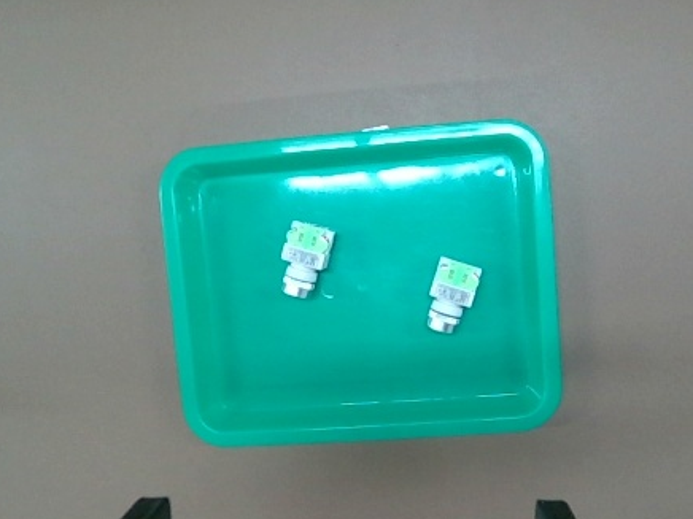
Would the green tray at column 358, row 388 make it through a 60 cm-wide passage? Yes.
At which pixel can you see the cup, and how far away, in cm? I can't see the cup here.
